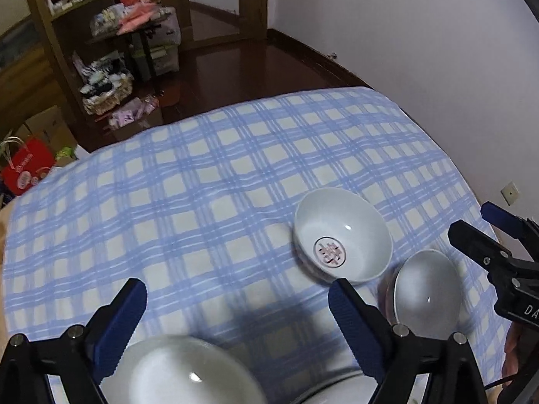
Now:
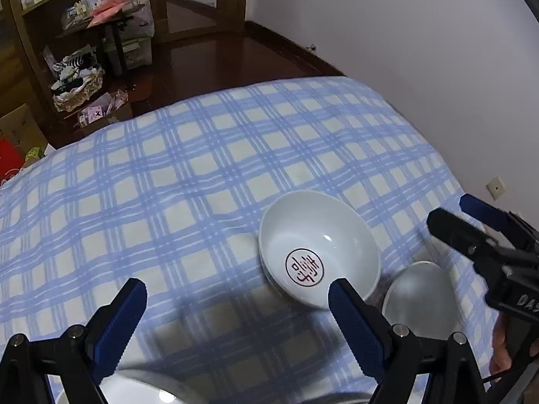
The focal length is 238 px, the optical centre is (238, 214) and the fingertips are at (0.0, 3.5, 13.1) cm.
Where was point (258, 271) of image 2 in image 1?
[291, 254]
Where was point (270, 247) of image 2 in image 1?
[302, 235]
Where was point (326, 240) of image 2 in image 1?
[348, 230]
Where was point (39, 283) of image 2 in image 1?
[87, 266]
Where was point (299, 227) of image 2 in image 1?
[325, 219]
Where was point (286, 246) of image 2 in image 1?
[314, 234]
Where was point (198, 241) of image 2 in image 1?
[240, 229]
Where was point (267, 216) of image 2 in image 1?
[300, 207]
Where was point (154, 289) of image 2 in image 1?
[201, 269]
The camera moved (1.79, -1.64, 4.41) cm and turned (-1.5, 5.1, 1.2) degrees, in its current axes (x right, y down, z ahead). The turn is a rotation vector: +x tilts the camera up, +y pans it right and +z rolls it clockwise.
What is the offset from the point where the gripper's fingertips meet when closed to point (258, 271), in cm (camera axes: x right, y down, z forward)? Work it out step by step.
Same point in image 1: (291, 254)
Lens distortion: small
With the camera's turn undone = (291, 254) rotated by (1.5, -5.1, -1.2) degrees = (270, 246)
Parallax in y = 246 - 271 = -25 px
Pixels from centre = 246 - 214 = 32 px
Depth = (focal length · move down - pixels from centre · move ahead) / parallax = (238 · (-1.64) - 32 · 4.41) / (-25) = (-390.32 - 141.12) / (-25) = -531.44 / (-25) = 21.3 cm
Right of the camera = (x - centre x) · depth / focal length = (258 - 238) · 21.3 / 238 = 1.8 cm
Down from the camera = (y - centre y) · depth / focal length = (271 - 214) · 21.3 / 238 = 5.1 cm
Offset = (right, down, depth) - fingertips = (1.8, 5.1, 21.3) - (0.0, 3.5, 13.1) = (1.8, 1.6, 8.2) cm
Between the fingers? no
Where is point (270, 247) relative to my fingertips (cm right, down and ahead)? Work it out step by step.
Same point in image 1: (302, 235)
Lens distortion: small
With the camera's turn undone = (302, 235) rotated by (1.5, -5.1, -1.2) degrees = (280, 227)
Parallax in y = 227 - 247 = -20 px
Pixels from centre = 227 - 214 = 13 px
Depth = (focal length · move down - pixels from centre · move ahead) / parallax = (238 · (-1.64) - 13 · 4.41) / (-20) = (-390.32 - 57.33) / (-20) = -447.65 / (-20) = 22.4 cm
Right of the camera = (x - centre x) · depth / focal length = (270 - 238) · 22.4 / 238 = 3.0 cm
Down from the camera = (y - centre y) · depth / focal length = (247 - 214) · 22.4 / 238 = 3.1 cm
Offset = (right, down, depth) - fingertips = (3.0, 3.1, 22.4) - (0.0, 3.5, 13.1) = (3.0, -0.4, 9.3) cm
Between the fingers? no
